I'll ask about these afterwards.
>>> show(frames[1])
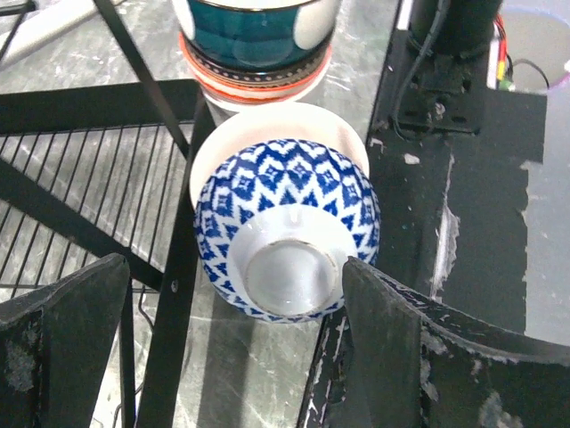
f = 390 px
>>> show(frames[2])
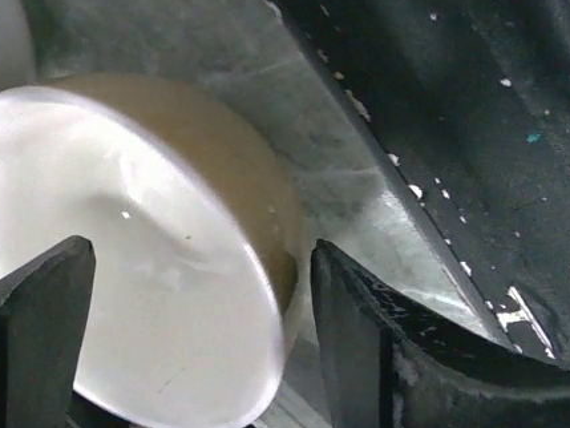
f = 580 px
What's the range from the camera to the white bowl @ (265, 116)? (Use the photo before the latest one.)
Roughly 27.4 cm
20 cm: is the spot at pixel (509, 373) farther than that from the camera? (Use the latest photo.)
No
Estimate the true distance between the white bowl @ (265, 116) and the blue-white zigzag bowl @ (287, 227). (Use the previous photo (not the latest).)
Roughly 11.5 cm
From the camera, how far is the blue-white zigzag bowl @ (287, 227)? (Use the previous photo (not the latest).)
Roughly 18.9 cm
